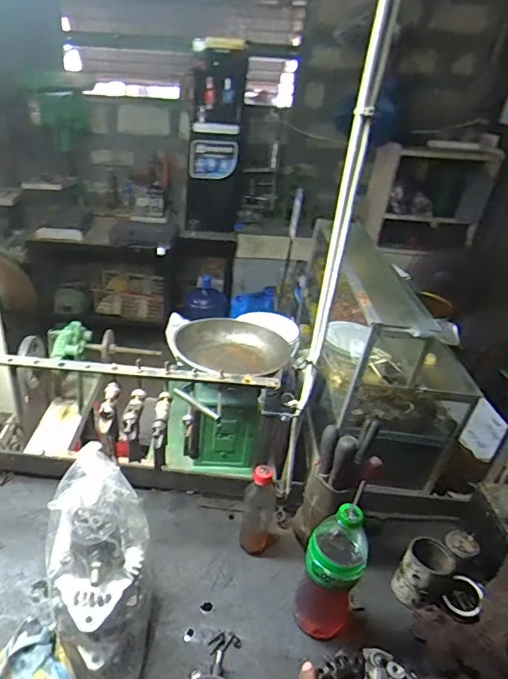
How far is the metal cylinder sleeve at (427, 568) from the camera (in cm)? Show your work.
Endpoints: (440, 541), (407, 607)
Real span ≈ 12.4 cm
Span in pixels = √((440 − 407)² + (607 − 541)²) = 74 px
Focal length ≈ 460 px
Distance = focal length × real span ÷ span in pixels = 460 × 12.4 ÷ 74 = 77.1 cm
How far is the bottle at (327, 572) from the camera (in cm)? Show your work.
Endpoints: (348, 503), (317, 640)
Real span ≈ 20.6 cm
Span in pixels = √((348 − 317)² + (640 − 503)²) = 140 px
Distance = focal length × real span ÷ span in pixels = 460 × 20.6 ÷ 140 = 67.7 cm
